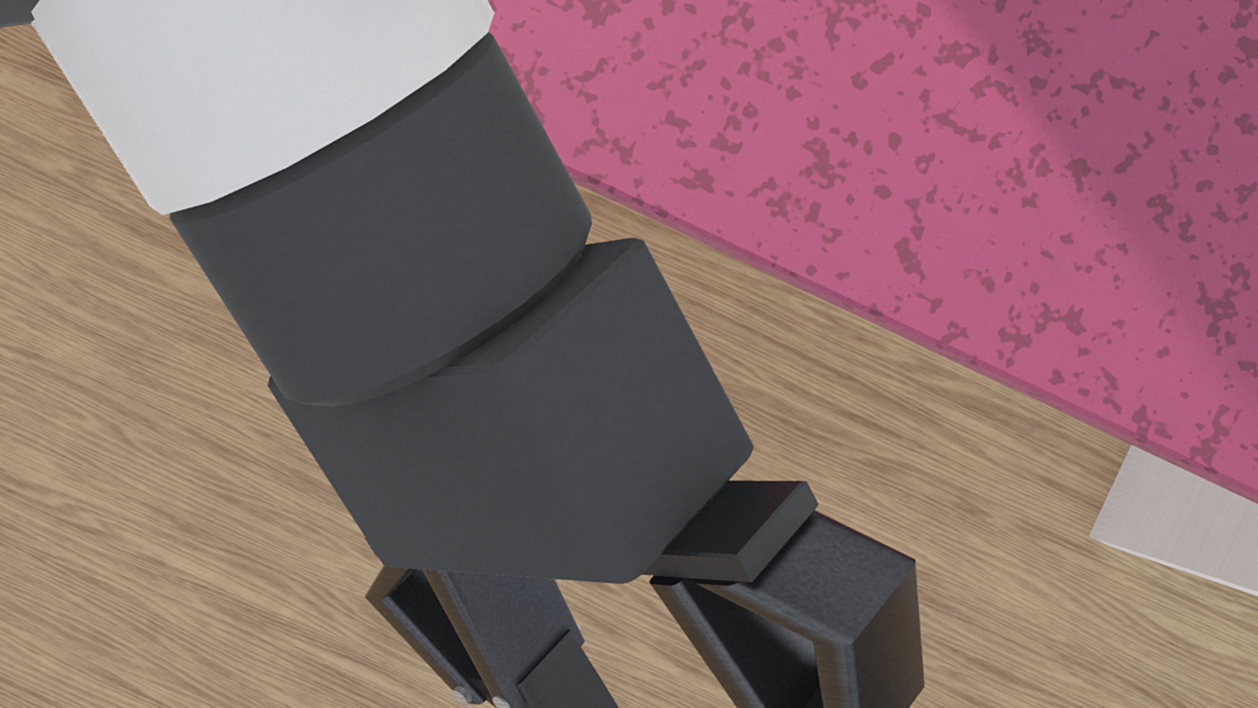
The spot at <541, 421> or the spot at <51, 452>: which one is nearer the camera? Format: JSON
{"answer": "spot at <541, 421>"}

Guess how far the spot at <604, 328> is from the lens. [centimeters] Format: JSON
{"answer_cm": 29.7}

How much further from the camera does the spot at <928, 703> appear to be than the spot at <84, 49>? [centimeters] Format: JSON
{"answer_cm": 119.4}

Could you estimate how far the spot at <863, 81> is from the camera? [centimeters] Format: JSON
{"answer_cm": 63.0}

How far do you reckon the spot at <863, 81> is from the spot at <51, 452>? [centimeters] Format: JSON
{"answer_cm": 103.4}

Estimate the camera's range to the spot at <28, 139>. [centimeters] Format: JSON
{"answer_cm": 147.9}

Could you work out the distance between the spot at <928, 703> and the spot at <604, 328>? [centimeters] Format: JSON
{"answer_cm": 123.8}

